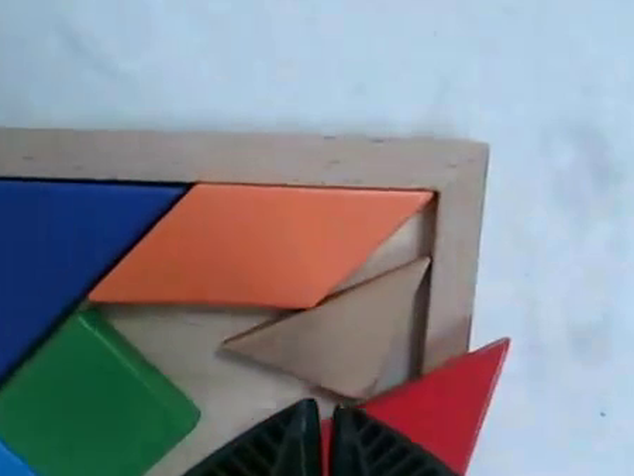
Does the green square @ (90, 407) fit in 2 cm of space side to side?

No

How far back from the lens is the square wooden tray @ (196, 148)?

13.7 cm

Estimate the distance from the camera to the green square @ (90, 407).

14.9 cm

Estimate depth: the plain wooden triangle @ (344, 337).

14.9 cm

